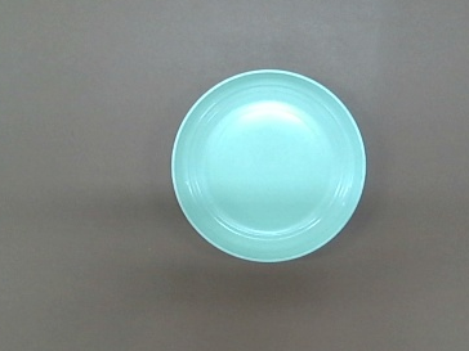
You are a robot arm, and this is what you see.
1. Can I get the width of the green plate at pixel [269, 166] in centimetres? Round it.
20 cm
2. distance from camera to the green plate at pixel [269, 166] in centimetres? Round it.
53 cm
